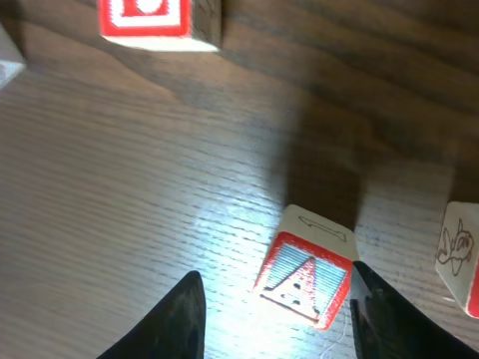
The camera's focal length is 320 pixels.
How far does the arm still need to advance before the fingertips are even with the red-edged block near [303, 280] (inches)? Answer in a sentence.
The gripper's remaining advance to be level with the red-edged block near [303, 280] is 0.5 inches.
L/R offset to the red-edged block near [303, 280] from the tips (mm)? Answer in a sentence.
To line the gripper up with the red-edged block near [303, 280], it needs to move 12 millimetres right.
